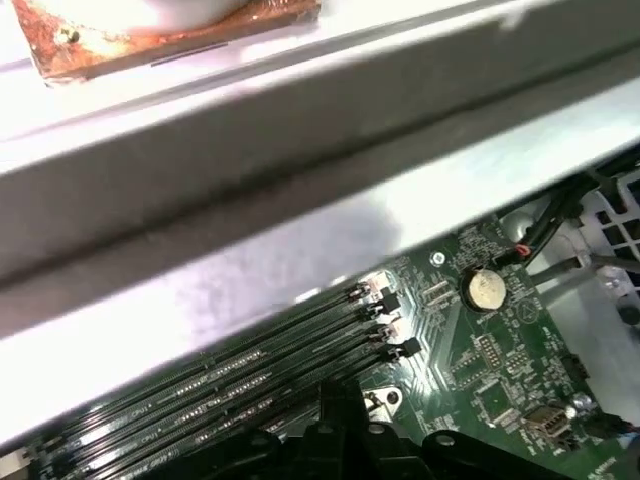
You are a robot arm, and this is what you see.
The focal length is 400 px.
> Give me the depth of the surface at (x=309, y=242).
Around 3.4 centimetres
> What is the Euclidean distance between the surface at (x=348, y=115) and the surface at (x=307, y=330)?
Around 15.0 centimetres
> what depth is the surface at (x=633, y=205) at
Around 20.9 centimetres
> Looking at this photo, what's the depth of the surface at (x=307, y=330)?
Around 17.7 centimetres
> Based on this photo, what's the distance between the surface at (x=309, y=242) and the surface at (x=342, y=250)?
Around 0.3 centimetres
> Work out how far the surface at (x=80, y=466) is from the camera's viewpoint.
Around 14.8 centimetres
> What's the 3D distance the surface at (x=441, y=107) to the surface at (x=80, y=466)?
Around 17.9 centimetres
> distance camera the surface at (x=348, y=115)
Around 3.6 centimetres
